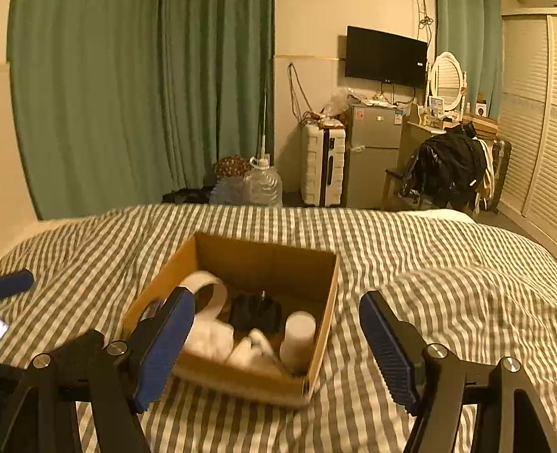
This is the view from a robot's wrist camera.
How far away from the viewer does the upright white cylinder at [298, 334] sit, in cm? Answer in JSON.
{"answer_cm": 28.4}
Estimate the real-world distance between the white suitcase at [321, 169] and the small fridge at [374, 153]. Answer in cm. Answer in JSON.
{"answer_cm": 43.0}
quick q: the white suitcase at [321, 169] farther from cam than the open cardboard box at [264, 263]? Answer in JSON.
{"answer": true}
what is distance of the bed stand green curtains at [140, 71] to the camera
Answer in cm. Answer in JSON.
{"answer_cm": 158.1}
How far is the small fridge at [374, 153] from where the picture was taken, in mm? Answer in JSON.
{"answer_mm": 1951}
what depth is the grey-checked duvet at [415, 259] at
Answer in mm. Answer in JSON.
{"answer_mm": 530}
